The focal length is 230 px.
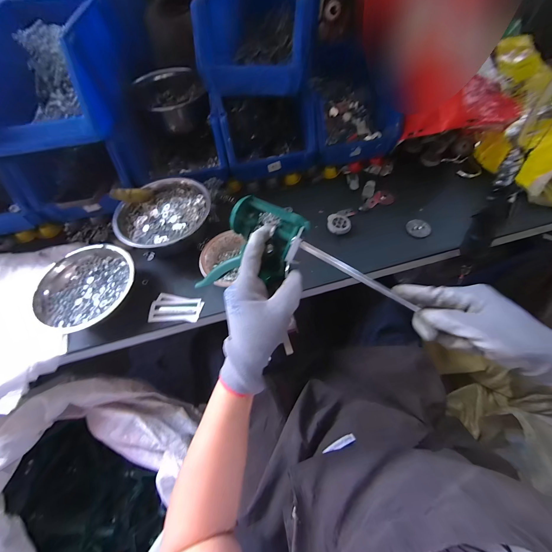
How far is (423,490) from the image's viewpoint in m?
0.228

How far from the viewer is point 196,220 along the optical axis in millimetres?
464

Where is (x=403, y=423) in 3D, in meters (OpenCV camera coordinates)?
(0.209, 0.241, 0.386)

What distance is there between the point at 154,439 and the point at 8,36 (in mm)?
859

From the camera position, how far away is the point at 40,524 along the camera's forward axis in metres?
0.488

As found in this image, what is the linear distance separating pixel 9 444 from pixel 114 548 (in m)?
0.325

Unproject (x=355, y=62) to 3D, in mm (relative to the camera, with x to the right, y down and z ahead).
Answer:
(235, -628, 691)

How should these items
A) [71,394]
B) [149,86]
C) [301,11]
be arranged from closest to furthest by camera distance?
[301,11] → [71,394] → [149,86]

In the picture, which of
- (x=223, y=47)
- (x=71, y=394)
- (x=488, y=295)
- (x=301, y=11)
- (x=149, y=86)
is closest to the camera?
(x=488, y=295)

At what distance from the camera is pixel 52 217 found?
1.667 feet

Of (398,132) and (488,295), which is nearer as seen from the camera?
(488,295)

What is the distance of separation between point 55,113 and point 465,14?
0.919 metres

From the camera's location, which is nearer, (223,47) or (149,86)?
(223,47)

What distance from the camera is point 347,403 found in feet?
1.488

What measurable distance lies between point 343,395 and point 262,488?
21.0cm

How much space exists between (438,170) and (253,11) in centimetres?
66.4

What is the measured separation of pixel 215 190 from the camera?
0.548 metres

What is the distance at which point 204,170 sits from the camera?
20.43 inches

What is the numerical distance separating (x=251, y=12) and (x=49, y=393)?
3.347 feet

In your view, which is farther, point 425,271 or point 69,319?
point 425,271

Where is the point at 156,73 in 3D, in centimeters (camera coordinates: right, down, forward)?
(-29.5, -49.9, 57.9)

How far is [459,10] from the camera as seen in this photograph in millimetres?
535

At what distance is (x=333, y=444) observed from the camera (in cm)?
36.4
